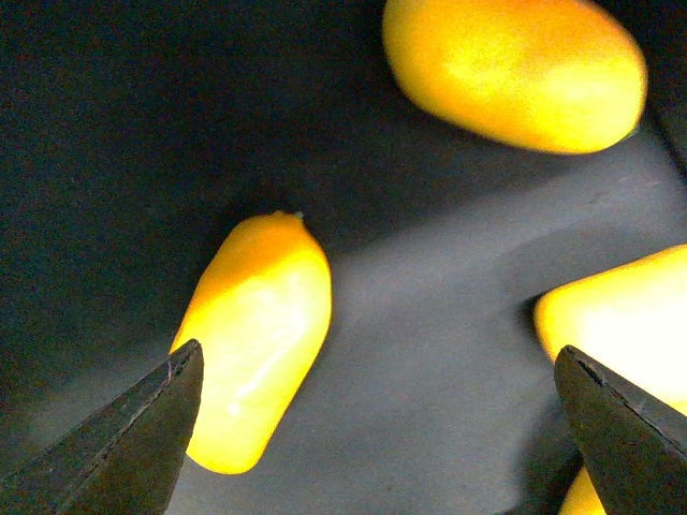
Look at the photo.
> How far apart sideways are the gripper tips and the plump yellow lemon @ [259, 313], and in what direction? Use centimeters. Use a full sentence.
The off-center distance of the plump yellow lemon @ [259, 313] from the gripper centerline is 4.1 cm left.
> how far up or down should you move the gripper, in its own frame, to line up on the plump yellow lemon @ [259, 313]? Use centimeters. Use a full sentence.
The up/down move of the end effector in its own frame that lines it up with the plump yellow lemon @ [259, 313] is 3.2 cm down.
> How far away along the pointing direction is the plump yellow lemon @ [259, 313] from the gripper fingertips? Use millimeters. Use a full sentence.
In the pointing direction, the distance still to close between the jaws and the plump yellow lemon @ [259, 313] is 59 mm.
